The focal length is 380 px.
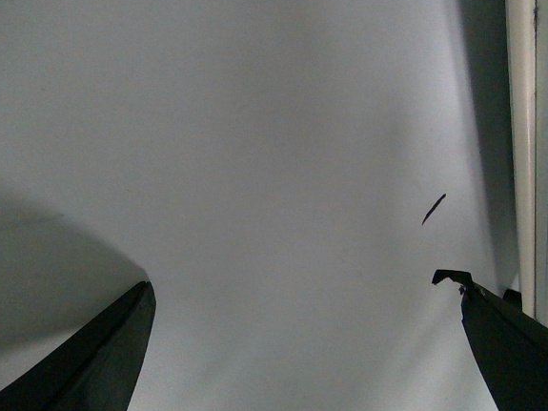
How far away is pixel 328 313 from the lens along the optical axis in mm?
151

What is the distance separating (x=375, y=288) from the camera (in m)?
0.171

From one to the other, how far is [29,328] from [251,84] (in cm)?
7.7

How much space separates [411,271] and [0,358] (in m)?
0.167

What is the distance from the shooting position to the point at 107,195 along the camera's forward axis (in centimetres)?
8.3

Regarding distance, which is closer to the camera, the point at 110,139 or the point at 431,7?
the point at 110,139

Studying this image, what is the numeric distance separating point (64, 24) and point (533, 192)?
0.199 m

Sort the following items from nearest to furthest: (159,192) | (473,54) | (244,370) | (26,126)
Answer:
(26,126) < (159,192) < (244,370) < (473,54)

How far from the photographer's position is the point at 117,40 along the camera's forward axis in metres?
0.075

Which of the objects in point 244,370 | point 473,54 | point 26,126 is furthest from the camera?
point 473,54

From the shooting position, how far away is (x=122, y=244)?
0.290ft

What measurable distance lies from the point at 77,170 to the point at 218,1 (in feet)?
0.162

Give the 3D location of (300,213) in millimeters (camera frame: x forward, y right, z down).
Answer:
(124, 9, 2)

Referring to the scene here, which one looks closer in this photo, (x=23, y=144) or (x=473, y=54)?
(x=23, y=144)

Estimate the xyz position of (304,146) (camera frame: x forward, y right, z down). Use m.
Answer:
(0.117, 0.009, -0.018)

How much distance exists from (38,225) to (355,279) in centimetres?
11.9

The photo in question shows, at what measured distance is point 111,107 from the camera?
78 mm

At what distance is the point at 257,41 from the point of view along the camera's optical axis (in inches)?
3.78

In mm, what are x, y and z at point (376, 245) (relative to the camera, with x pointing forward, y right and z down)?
(161, 43, 17)

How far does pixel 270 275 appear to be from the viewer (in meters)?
0.123

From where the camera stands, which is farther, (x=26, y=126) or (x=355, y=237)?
(x=355, y=237)

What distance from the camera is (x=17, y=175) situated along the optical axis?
2.79 inches
